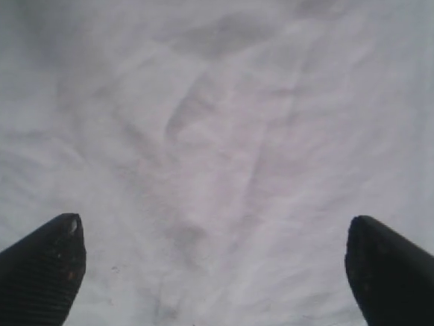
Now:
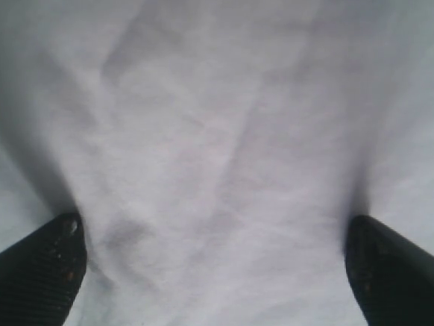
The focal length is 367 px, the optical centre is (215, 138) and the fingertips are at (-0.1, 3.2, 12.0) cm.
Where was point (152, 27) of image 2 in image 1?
[196, 101]
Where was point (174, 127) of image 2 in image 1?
[213, 161]
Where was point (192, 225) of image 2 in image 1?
[229, 225]
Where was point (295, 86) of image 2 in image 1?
[289, 128]
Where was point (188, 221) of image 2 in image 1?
[225, 223]
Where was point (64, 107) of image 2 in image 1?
[142, 156]
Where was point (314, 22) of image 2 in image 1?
[296, 87]
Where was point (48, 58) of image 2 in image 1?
[130, 127]
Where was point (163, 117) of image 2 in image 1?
[206, 156]
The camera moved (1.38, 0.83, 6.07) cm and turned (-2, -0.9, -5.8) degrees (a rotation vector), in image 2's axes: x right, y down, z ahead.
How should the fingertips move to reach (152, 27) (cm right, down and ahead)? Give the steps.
In image 1: (196, 101)
Lens distortion: small
Without the rotation = (196, 101) rotated by (2, 0.9, 5.8) degrees = (206, 87)
Shift in y = 87 - 27 = 60 px
Pixels from centre = 87 - 138 = -51 px
Depth = (focal length × move down - pixels from centre × move ahead) / shift = (367 × 0.83 - (-51) × 6.07) / 60 = (304.61 - (-309.57)) / 60 = 614.18 / 60 = 10.2 cm
Right of the camera = (x - centre x) × depth / focal length = (152 - 215) × 10.2 / 367 = -1.8 cm
Down from the camera = (y - centre y) × depth / focal length = (27 - 138) × 10.2 / 367 = -3.1 cm
From the fingertips = (right, down, depth) - fingertips = (-1.8, -3.1, 10.2) - (-0.1, 3.2, 12.0) = (-1.7, -6.3, -1.8) cm
Between the fingers? no
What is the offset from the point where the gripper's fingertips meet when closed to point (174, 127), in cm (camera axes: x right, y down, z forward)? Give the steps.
In image 1: (213, 161)
Lens distortion: small
Without the rotation = (213, 161) rotated by (2, 0.9, 5.8) degrees = (217, 148)
Shift in x = 217 - 174 = 43 px
Pixels from centre = 217 - 215 = 2 px
Depth = (focal length × move right - pixels from centre × move ahead) / shift = (367 × 1.38 - 2 × 6.07) / 43 = (506.46 - 12.14) / 43 = 494.32 / 43 = 11.5 cm
Right of the camera = (x - centre x) × depth / focal length = (174 - 215) × 11.5 / 367 = -1.3 cm
Down from the camera = (y - centre y) × depth / focal length = (127 - 138) × 11.5 / 367 = -0.3 cm
From the fingertips = (right, down, depth) - fingertips = (-1.3, -0.3, 11.5) - (-0.1, 3.2, 12.0) = (-1.2, -3.5, -0.5) cm
Between the fingers? no
